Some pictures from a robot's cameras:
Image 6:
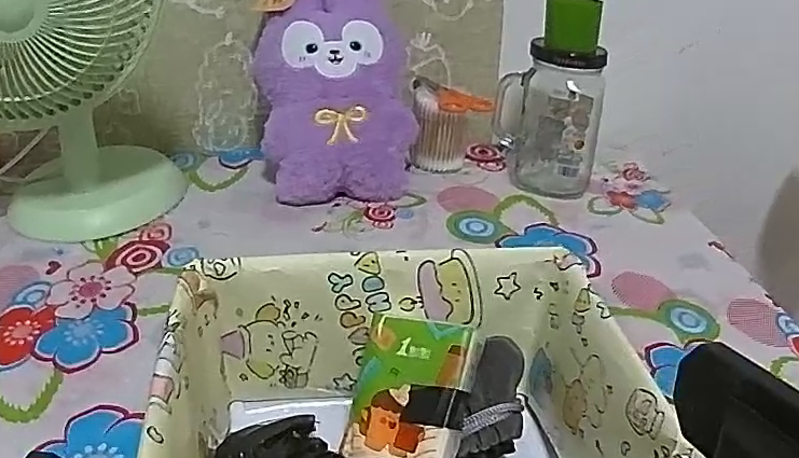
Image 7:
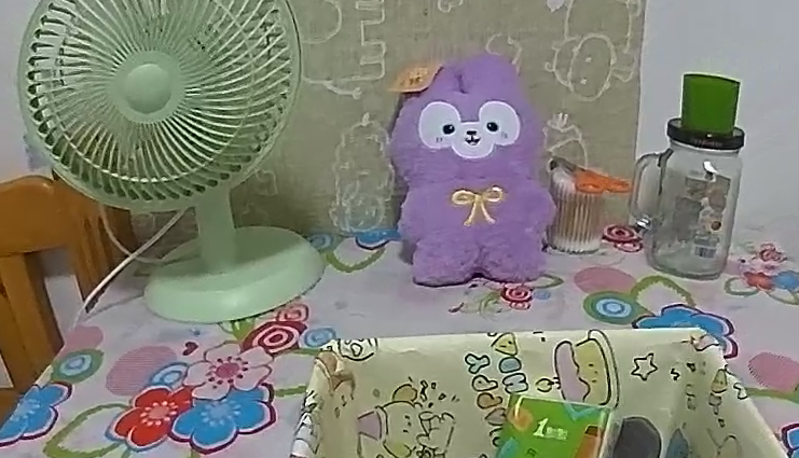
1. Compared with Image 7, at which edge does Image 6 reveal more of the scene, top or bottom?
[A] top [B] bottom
[B] bottom
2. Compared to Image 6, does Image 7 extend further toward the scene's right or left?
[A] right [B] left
[B] left
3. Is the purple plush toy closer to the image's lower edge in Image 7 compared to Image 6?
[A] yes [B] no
[A] yes
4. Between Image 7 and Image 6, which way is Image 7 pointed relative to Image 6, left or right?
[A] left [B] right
[A] left
